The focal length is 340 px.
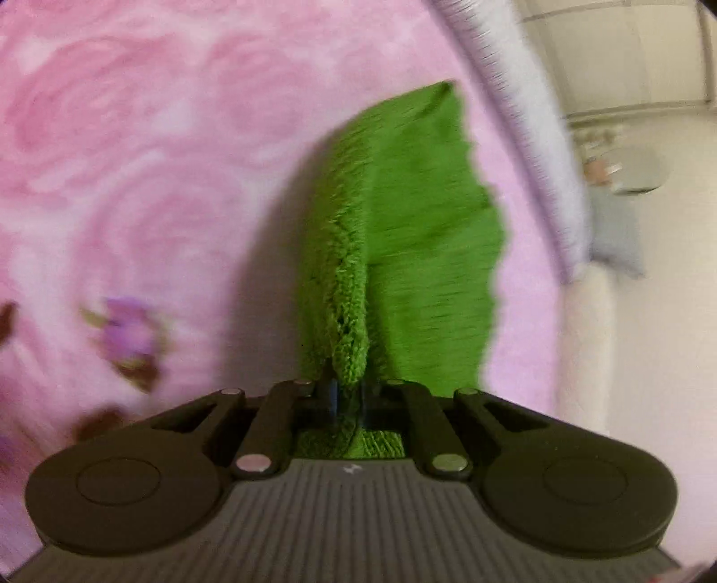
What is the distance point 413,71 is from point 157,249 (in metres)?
0.417

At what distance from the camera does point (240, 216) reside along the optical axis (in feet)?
0.627

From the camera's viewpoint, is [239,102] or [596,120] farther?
[596,120]

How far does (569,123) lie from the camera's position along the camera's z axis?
1.783m

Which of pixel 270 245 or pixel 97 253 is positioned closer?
pixel 97 253

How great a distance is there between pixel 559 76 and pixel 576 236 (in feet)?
4.394

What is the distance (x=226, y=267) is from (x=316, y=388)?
0.353 feet

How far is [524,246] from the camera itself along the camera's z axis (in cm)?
79.4

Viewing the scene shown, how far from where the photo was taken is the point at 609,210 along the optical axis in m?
1.197

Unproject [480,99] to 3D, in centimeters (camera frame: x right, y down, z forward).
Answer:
(28.3, -41.3, 61.1)

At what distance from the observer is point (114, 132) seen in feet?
0.414

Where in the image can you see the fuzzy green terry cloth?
(403, 250)

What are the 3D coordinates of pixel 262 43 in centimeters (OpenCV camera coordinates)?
(-7.0, -19.2, 20.3)

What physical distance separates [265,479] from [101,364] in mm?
118

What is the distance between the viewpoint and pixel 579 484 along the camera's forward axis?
0.045 m

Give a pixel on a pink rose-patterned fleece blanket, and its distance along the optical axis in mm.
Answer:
(134, 179), 138 mm

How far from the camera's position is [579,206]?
40.98 inches

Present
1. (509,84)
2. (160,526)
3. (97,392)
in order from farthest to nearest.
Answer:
(509,84) → (97,392) → (160,526)

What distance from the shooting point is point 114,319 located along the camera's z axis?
5.05 inches
